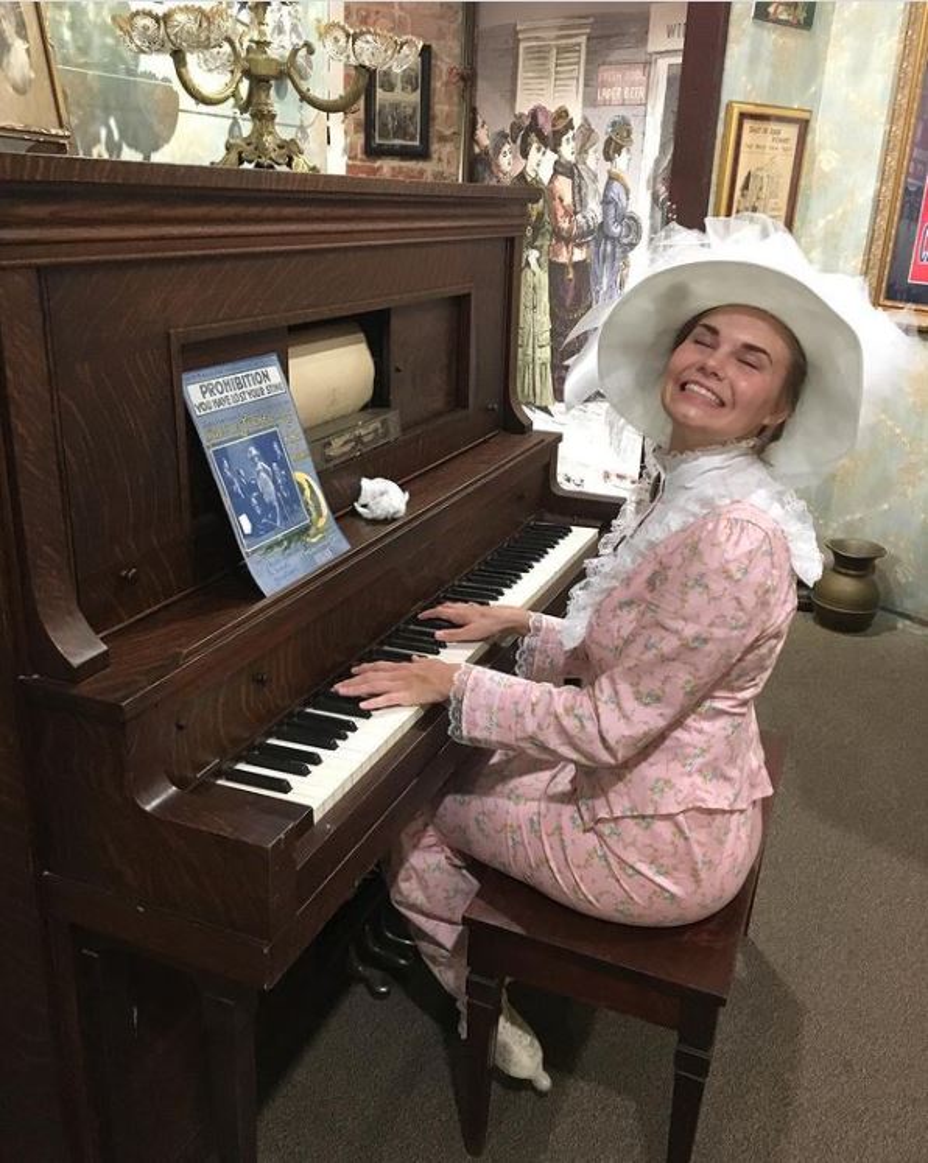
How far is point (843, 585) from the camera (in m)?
4.031
